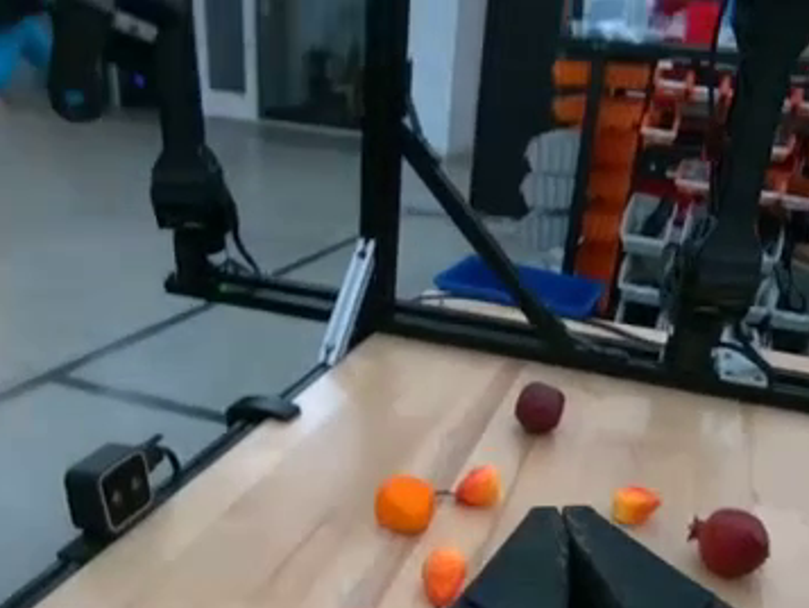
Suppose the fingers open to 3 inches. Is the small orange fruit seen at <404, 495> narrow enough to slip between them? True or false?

True

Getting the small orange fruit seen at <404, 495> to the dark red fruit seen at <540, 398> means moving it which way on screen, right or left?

Right

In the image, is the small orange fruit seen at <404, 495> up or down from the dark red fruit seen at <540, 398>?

Down

